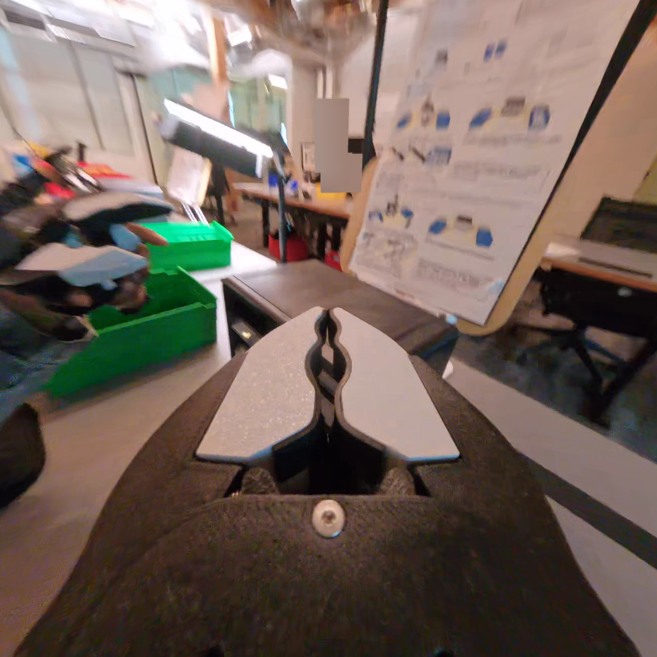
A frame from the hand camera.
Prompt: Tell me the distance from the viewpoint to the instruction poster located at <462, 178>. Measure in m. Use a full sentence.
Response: Measured from the camera, the instruction poster located at <462, 178> is 0.412 meters away.

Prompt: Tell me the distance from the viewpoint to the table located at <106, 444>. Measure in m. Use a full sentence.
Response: Measured from the camera, the table located at <106, 444> is 0.378 meters away.

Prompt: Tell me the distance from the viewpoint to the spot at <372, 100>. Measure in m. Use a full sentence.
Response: Measured from the camera, the spot at <372, 100> is 1.376 meters away.

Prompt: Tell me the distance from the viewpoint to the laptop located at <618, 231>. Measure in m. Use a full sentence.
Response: Measured from the camera, the laptop located at <618, 231> is 1.693 meters away.

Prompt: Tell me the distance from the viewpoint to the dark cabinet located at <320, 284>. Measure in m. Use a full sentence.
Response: Measured from the camera, the dark cabinet located at <320, 284> is 0.369 meters away.

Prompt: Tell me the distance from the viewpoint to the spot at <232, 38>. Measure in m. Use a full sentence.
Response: Measured from the camera, the spot at <232, 38> is 4.219 meters away.

